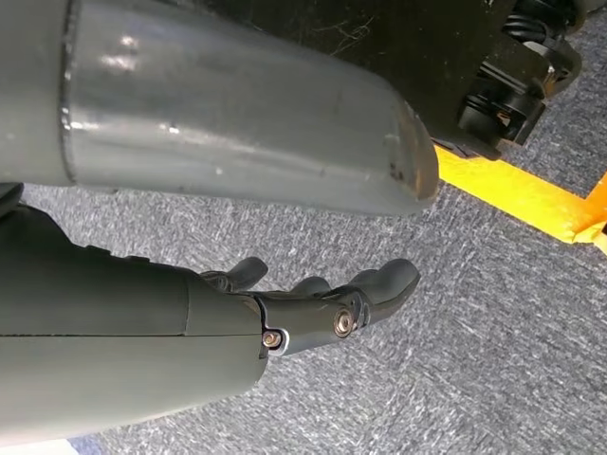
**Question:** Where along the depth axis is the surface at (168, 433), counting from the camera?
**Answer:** About 0.744 m.

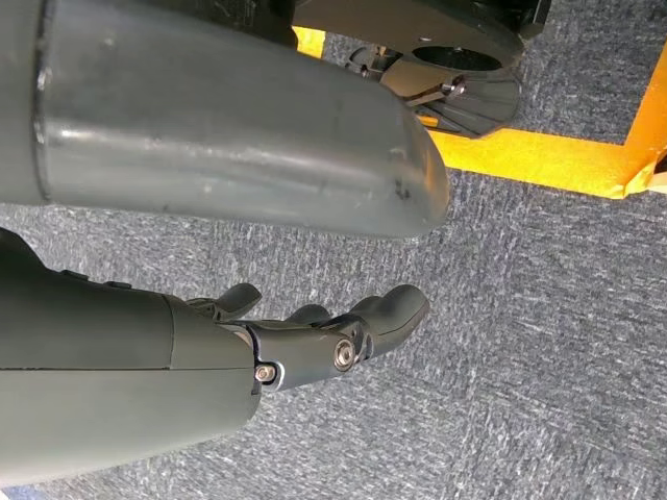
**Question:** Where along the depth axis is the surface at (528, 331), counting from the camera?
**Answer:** About 0.496 m.

